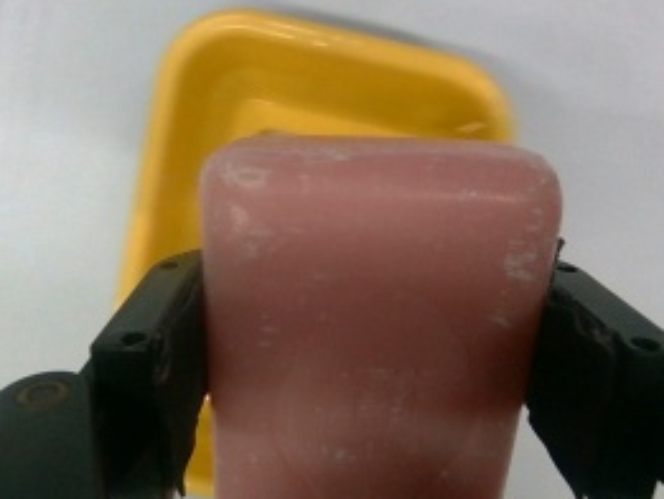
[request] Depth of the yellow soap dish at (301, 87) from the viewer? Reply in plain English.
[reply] In camera coordinates, the yellow soap dish at (301, 87) has a depth of 6 in.
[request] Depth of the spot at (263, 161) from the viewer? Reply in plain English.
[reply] In camera coordinates, the spot at (263, 161) has a depth of 3 in.
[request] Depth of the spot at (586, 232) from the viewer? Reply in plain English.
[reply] In camera coordinates, the spot at (586, 232) has a depth of 7 in.
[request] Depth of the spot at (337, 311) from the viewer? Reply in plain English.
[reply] In camera coordinates, the spot at (337, 311) has a depth of 3 in.
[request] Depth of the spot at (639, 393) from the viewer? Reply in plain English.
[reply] In camera coordinates, the spot at (639, 393) has a depth of 3 in.
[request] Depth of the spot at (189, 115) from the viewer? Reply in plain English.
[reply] In camera coordinates, the spot at (189, 115) has a depth of 6 in.
